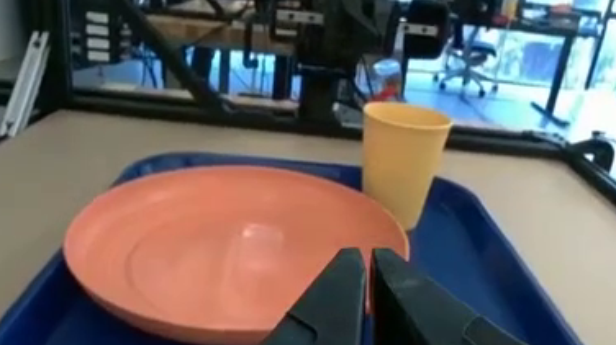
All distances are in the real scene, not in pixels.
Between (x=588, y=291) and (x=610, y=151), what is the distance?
0.420 meters

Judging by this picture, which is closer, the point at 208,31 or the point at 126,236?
the point at 126,236

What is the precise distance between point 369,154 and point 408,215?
7.2 cm

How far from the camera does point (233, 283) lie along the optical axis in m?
0.404

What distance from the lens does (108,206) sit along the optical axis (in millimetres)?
420

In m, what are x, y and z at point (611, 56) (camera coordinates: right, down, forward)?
(2.680, -1.025, 4.579)

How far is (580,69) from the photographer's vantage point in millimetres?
4677

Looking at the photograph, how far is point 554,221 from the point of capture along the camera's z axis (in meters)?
0.586

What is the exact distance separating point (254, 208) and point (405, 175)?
14.4 cm

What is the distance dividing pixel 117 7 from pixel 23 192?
12.30 inches

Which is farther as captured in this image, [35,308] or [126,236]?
[126,236]

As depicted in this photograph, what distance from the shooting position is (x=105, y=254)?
383 mm

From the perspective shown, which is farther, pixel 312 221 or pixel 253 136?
pixel 253 136

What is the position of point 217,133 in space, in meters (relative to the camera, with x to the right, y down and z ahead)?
(-0.127, -0.055, 0.756)

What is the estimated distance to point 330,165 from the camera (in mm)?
615

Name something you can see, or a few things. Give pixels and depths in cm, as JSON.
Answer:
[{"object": "tray", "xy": [36, 327], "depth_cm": 32.6}]

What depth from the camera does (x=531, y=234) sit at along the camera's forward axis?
1.803 feet

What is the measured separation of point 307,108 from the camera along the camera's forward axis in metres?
0.779
